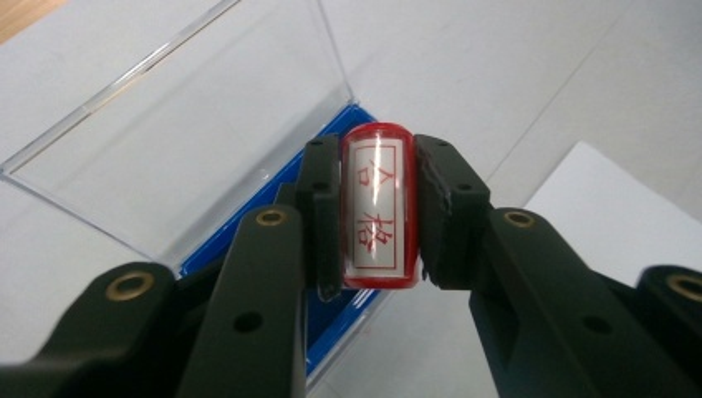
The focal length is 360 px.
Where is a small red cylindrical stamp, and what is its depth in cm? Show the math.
Location: (376, 206)
Edges: (379, 123), (379, 287)
Apparent span = 287 - 123 = 164 px
Actual span ≈ 4.7 cm
Depth = focal length · actual span / apparent span = 360 · 4.7 / 164 = 10.3 cm
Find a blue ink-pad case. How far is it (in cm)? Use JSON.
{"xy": [343, 320], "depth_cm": 17.2}
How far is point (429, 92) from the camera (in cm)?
23.1
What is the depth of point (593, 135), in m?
0.222
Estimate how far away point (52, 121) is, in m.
0.220
